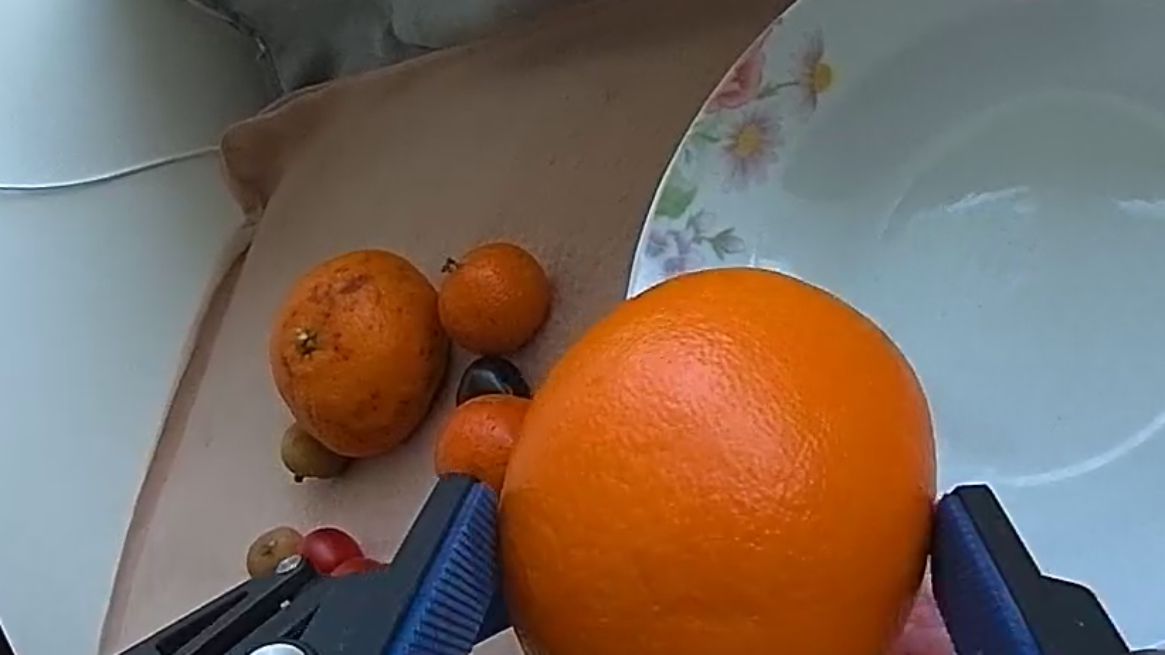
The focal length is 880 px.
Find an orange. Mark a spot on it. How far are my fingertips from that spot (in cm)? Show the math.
Where the fingertips would meet: at (715, 513), depth ≈ 12.9 cm
Orange: at (719, 488), depth ≈ 10.0 cm
Forward = object depth - fingertip depth = 10.0 - 12.9 = -2.9 cm
Right of the fingertips ≈ 0.0 cm
Down from the fingertips ≈ -1.1 cm
Straight-line distance = √(forward² + right² + down²) = √((-2.9)² + 0.0² + (-1.1)²) = 3.1 cm
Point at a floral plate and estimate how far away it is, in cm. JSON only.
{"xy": [1113, 155], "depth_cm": 17.6}
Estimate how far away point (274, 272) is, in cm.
44.1
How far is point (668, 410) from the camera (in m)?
0.106
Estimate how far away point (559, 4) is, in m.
0.323
